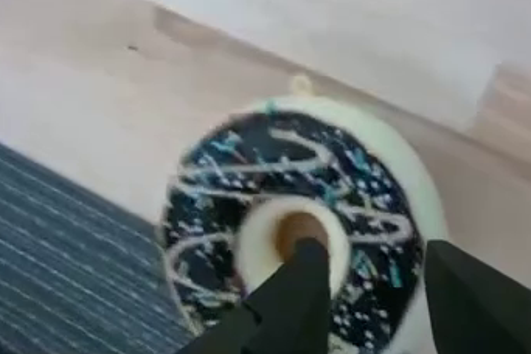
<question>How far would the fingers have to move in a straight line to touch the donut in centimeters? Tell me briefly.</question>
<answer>I estimate 3.5 centimeters.</answer>
